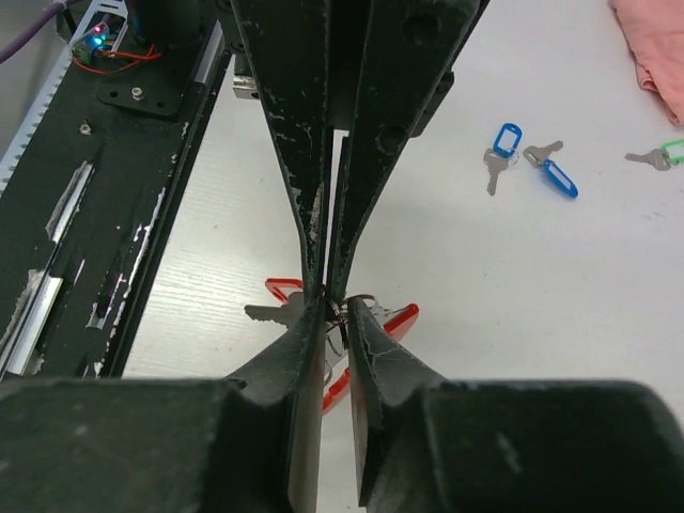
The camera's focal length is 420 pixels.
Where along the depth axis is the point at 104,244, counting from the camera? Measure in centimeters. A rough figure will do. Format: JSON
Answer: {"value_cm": 32}
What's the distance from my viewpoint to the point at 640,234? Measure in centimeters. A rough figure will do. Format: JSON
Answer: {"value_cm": 41}
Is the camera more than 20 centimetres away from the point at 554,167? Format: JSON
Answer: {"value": true}
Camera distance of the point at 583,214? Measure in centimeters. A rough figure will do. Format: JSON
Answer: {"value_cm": 41}
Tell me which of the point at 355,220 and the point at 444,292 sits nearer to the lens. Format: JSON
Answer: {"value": "point at 355,220"}
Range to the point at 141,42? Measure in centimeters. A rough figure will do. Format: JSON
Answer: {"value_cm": 38}
